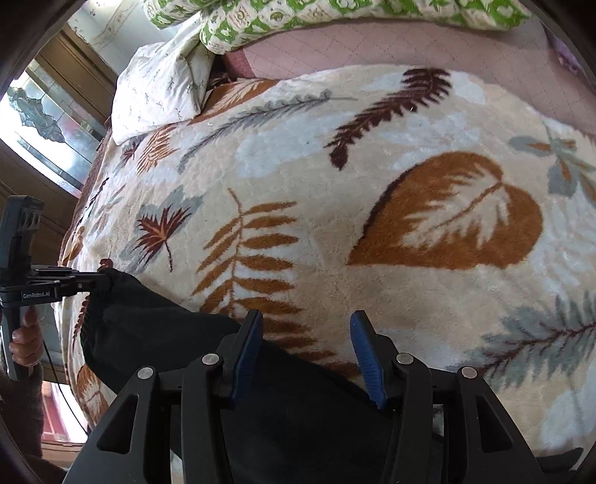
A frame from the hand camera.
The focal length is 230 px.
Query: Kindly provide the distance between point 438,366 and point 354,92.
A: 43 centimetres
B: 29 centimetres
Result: B
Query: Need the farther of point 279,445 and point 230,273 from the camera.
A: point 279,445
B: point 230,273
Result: B
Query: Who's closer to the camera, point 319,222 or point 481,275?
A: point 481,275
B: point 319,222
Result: A
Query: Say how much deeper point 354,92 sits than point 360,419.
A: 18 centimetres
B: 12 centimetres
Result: B
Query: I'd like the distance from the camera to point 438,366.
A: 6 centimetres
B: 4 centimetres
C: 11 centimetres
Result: C
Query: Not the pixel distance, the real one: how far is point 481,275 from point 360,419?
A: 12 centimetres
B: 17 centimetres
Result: A
